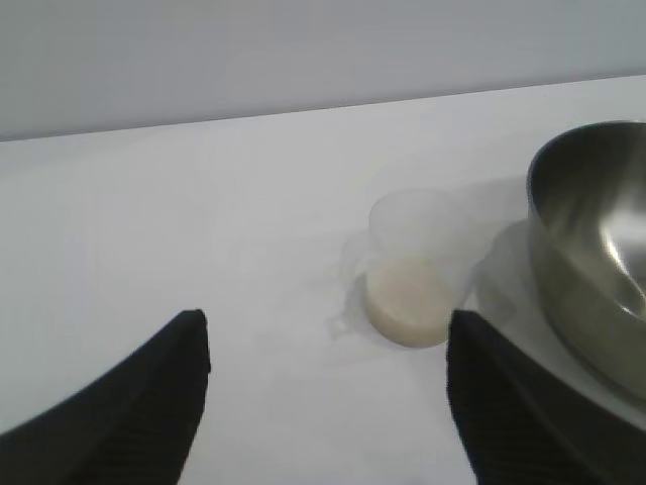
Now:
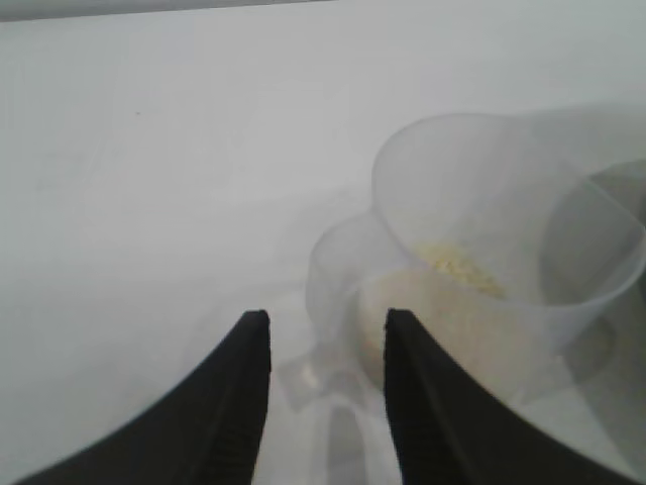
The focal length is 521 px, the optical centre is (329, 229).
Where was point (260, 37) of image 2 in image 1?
[312, 132]
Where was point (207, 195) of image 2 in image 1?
[282, 233]
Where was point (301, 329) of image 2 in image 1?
[337, 307]
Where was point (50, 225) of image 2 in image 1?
[195, 250]
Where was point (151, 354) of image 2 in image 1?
[256, 317]
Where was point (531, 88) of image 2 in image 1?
[495, 164]
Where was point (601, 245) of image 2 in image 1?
[524, 264]
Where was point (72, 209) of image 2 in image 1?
[205, 241]
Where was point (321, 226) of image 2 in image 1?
[350, 251]
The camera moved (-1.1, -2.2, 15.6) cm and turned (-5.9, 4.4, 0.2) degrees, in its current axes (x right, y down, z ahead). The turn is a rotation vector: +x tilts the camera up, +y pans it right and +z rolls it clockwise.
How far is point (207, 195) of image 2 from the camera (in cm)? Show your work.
In image 1: (282, 233)
Lens distortion: small
With the camera's turn undone = (282, 233) rotated by (5.9, -4.4, -0.2) degrees = (241, 179)
Shift in x = 241 − 207 = 34 px
Pixels from centre = 241 − 329 = -88 px
Depth = (focal length × move right − pixels from centre × move ahead) ÷ shift = (521 × (-1.1) − (-88) × 15.6) ÷ 34 = (-573.1 − (-1372.8)) ÷ 34 = 799.7 ÷ 34 = 23.5 cm
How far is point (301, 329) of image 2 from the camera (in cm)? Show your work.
In image 1: (337, 307)
Lens distortion: small
With the camera's turn undone = (337, 307) rotated by (5.9, -4.4, -0.2) degrees = (297, 253)
Shift in y = 253 − 329 = -76 px
Pixels from centre = 253 − 229 = 24 px
Depth = (focal length × move down − pixels from centre × move ahead) ÷ shift = (521 × (-2.2) − 24 × 15.6) ÷ (-76) = (-1146.2 − 374.4) ÷ (-76) = -1520.6 ÷ (-76) = 20.0 cm
